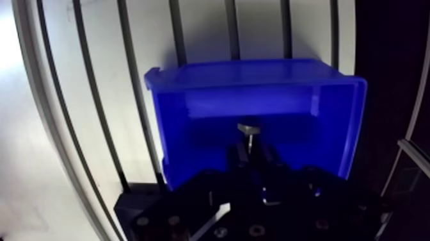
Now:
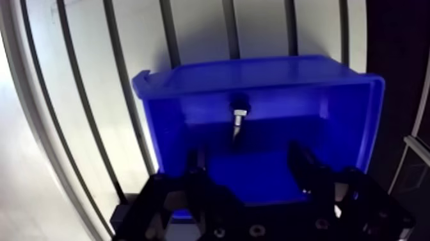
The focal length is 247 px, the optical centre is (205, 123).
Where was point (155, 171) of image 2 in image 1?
[159, 161]
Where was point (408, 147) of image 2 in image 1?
[402, 151]
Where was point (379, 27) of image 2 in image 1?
[375, 32]
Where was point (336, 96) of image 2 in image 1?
[326, 95]
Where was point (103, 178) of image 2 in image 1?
[108, 167]
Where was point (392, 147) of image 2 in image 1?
[386, 150]
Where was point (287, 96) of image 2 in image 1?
[282, 94]
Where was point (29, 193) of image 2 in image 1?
[34, 182]
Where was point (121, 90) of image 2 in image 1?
[131, 85]
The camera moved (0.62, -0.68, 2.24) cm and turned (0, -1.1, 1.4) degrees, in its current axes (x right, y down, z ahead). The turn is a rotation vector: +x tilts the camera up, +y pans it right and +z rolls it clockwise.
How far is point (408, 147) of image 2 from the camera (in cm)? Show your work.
Match in image 1: (402, 151)
Lens distortion: too large to triangulate
Depth by eye ≈ 123.9 cm
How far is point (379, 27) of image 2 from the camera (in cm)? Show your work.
Match in image 1: (375, 32)
Lens distortion: too large to triangulate
Depth by eye ≈ 92.1 cm
